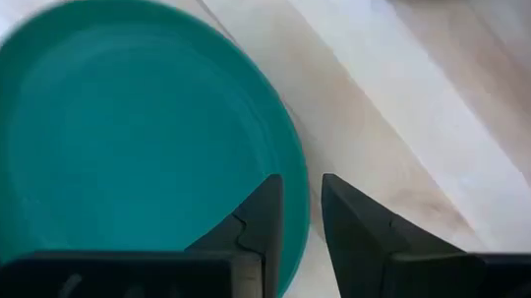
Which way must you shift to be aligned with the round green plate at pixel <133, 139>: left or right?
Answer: For the round green plate at pixel <133, 139>, it's left.
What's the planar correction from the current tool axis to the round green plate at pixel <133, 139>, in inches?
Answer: The sideways and vertical offset from the gripper's axis to the round green plate at pixel <133, 139> is 4.4in left and 1.3in down.
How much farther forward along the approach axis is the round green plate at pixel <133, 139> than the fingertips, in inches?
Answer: About 4.8in along the axis.
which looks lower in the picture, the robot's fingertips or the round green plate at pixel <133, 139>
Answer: The robot's fingertips are lower in the picture.
